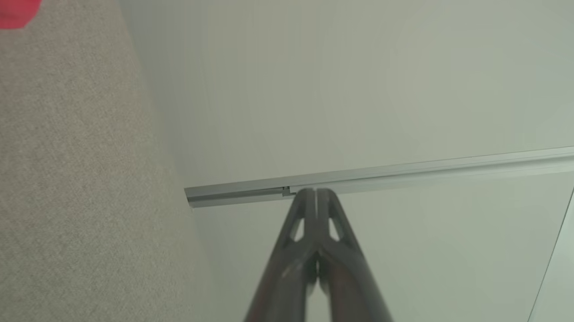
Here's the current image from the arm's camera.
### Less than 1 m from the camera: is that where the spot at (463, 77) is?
Yes

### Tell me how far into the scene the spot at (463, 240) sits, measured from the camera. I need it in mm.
About 857 mm.

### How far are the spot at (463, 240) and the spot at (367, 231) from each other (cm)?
approx 28.7 cm

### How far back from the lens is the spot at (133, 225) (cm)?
It's about 29.4 cm away.

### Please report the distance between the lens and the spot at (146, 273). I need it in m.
The spot at (146, 273) sits about 0.302 m away.

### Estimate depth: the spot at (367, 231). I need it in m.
It's 0.841 m away.

